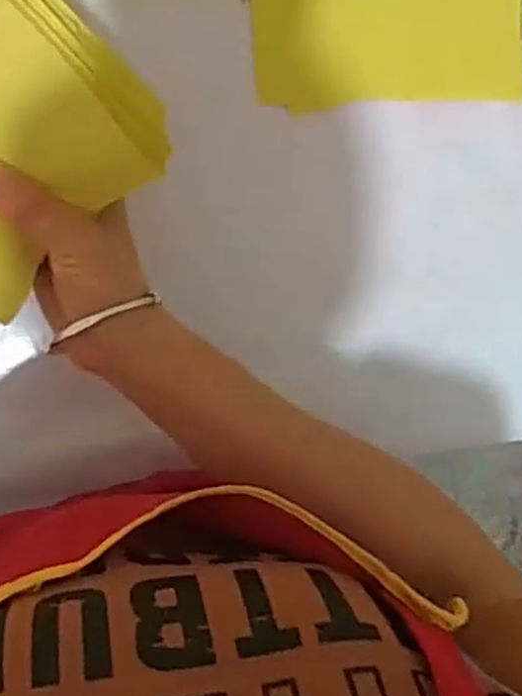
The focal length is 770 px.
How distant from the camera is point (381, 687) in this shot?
212 millimetres

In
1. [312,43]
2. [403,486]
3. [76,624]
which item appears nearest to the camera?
[76,624]

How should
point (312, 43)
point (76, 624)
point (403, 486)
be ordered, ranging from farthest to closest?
point (312, 43) → point (403, 486) → point (76, 624)

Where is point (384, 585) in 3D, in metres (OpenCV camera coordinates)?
(0.036, 0.072, 0.250)

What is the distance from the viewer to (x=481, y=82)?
491 millimetres

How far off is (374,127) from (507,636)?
0.947 ft

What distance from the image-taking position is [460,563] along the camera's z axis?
351 millimetres

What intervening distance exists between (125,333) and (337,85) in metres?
0.228

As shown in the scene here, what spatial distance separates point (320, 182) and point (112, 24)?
0.530 ft

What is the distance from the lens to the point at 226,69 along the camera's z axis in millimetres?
465

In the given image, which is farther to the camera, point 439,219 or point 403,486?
point 439,219

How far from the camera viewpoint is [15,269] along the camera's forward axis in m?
0.331

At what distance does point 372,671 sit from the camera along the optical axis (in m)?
0.215

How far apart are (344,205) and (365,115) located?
0.056m

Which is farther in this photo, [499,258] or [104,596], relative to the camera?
[499,258]

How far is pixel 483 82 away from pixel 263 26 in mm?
145

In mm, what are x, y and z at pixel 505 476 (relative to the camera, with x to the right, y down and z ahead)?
(464, 239, 1579)

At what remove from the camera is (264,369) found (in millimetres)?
500

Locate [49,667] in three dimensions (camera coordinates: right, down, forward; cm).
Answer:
(-5.8, 8.5, 21.0)

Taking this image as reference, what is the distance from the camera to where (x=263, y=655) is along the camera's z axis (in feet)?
0.713

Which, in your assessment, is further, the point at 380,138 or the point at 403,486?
the point at 380,138

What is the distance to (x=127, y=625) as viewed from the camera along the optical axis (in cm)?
22.2

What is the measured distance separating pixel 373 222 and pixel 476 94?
0.341 ft
